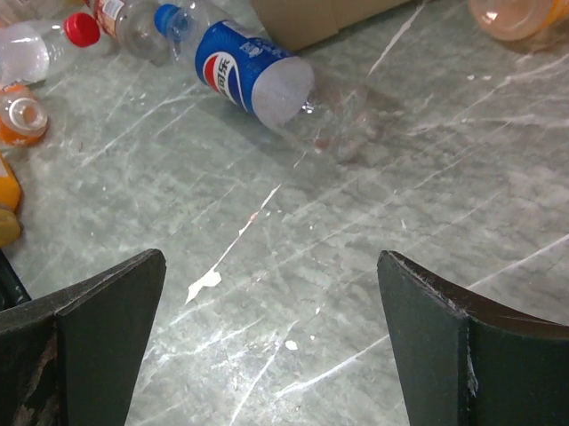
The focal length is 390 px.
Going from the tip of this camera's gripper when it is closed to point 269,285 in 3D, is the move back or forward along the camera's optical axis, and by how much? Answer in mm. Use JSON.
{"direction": "forward", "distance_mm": 126}

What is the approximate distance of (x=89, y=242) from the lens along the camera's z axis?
1.145 ft

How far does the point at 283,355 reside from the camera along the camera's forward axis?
0.839 ft

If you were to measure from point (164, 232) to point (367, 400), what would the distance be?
202 mm

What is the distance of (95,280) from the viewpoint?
0.354ft

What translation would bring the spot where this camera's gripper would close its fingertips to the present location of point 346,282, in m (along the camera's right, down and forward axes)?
(0.046, 0.028, 0.108)

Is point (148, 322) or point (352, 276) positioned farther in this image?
point (352, 276)

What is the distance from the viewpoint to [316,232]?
27.6cm

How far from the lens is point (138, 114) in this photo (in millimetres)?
384

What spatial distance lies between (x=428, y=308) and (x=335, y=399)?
16.4 cm

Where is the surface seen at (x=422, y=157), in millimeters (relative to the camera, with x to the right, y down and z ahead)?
(96, -39, 268)

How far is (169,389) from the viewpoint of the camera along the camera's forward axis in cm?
27.5

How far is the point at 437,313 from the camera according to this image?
9.2 centimetres

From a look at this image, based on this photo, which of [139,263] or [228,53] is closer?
[139,263]

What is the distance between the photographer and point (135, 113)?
0.39 meters

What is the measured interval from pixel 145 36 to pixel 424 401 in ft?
1.27

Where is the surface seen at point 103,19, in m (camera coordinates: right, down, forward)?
(-0.177, -0.189, 0.374)

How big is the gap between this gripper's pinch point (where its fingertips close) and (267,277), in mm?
132

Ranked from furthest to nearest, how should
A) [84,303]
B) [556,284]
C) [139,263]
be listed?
[556,284], [139,263], [84,303]

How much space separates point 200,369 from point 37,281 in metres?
0.19

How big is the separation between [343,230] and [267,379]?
0.11 meters

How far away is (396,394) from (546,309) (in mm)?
98

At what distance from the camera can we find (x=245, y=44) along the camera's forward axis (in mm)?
280

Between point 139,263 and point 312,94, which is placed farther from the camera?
point 312,94

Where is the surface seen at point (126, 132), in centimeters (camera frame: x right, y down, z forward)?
(-15.6, -8.0, 38.1)

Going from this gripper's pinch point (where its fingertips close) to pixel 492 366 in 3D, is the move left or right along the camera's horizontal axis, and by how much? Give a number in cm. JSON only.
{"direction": "right", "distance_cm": 4.2}

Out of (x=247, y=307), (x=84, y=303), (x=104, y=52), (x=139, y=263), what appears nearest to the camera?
(x=84, y=303)
